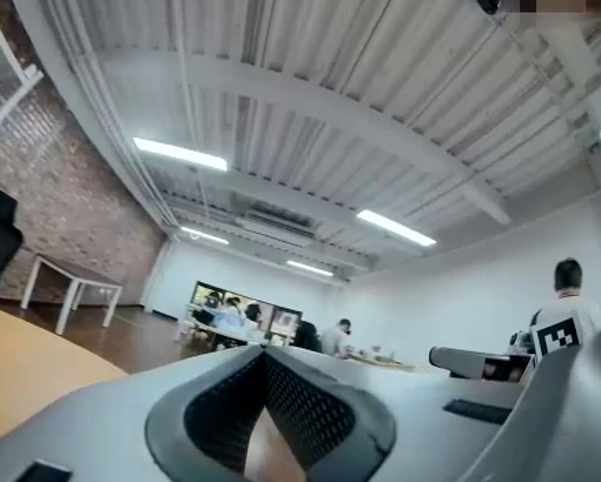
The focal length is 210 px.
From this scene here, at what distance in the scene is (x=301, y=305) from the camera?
5.717m

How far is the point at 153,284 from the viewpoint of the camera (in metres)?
4.822

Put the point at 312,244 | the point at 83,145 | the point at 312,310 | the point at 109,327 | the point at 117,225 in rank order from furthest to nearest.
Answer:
1. the point at 312,310
2. the point at 312,244
3. the point at 117,225
4. the point at 109,327
5. the point at 83,145

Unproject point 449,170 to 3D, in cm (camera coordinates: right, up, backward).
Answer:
(148.5, 68.0, -184.0)

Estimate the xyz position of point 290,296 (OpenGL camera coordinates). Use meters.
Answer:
(-0.247, -1.552, -5.705)

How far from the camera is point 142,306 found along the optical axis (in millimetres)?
4665

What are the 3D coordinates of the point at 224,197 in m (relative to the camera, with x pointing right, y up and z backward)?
(-1.486, 0.869, -3.894)

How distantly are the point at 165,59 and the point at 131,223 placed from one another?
11.374 ft

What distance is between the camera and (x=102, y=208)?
245.8 centimetres

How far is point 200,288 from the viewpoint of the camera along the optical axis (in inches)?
202.55

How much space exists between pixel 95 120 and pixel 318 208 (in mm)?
3497

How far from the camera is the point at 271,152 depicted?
2.541 m

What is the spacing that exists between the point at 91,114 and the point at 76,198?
1.172 metres

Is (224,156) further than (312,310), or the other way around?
(312,310)

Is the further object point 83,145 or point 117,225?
point 117,225

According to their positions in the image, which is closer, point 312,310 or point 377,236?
point 377,236

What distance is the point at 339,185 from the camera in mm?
2918

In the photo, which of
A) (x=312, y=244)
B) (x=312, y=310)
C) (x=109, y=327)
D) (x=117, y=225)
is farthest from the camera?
(x=312, y=310)

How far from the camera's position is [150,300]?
471.8 cm

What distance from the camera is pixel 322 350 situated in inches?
108.34

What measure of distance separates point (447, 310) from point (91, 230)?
5.728 metres

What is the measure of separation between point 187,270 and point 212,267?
705mm

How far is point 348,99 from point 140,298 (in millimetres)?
6446
